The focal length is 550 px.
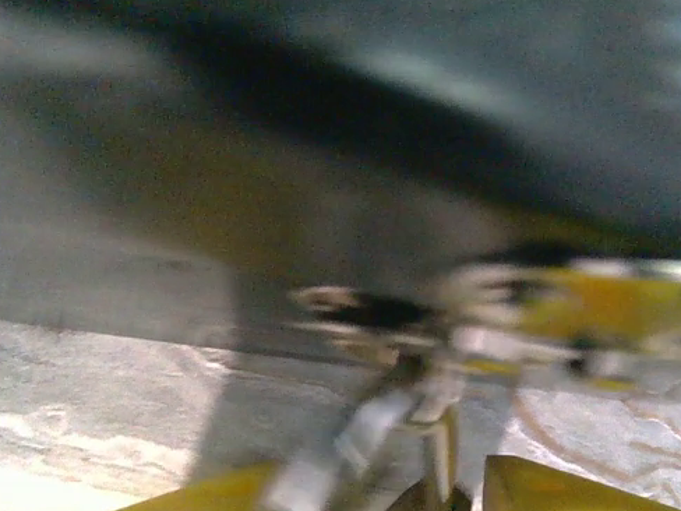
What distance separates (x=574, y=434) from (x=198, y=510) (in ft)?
0.291

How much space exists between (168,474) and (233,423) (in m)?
0.013

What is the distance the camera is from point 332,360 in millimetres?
102

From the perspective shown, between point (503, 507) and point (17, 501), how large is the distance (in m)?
0.070

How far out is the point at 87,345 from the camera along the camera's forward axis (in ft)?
0.290

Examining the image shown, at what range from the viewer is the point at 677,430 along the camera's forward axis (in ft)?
0.443

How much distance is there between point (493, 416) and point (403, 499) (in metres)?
0.036

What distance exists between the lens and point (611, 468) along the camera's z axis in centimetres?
12.4

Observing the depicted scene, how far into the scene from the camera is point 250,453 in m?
0.094

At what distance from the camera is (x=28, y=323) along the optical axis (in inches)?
3.34

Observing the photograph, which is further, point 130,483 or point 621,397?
point 621,397

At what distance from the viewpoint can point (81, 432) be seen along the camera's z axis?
0.085m

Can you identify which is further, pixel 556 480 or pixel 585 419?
pixel 585 419

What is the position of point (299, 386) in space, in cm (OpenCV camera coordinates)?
(-0.7, 2.4, 10.0)

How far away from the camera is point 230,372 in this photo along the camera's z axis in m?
0.096

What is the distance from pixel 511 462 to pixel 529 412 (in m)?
0.040

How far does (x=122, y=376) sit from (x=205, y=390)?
0.013 meters

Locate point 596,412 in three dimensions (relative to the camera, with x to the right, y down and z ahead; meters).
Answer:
(0.062, 0.038, 0.126)

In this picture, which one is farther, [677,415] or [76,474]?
[677,415]

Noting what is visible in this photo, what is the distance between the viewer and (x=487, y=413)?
0.114 m

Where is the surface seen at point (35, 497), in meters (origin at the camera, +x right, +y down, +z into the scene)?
(-0.045, 0.036, 0.081)
